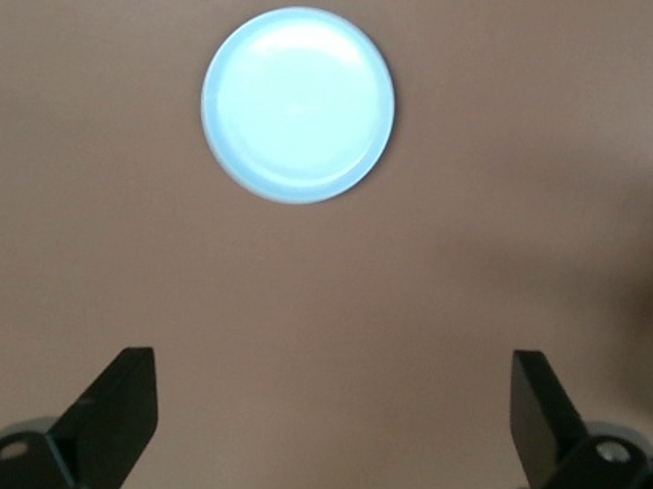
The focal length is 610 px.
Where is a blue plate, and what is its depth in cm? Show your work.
Position in the image: (298, 105)
Endpoints: (298, 7), (298, 203)
Span in pixels = 203 − 7 = 196 px
Real span ≈ 18.9 cm
Distance from the camera = focal length × real span / span in pixels = 610 × 18.9 / 196 = 58.8 cm
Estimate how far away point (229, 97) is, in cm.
59.2
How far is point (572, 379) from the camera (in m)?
0.603
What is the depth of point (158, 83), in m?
0.607
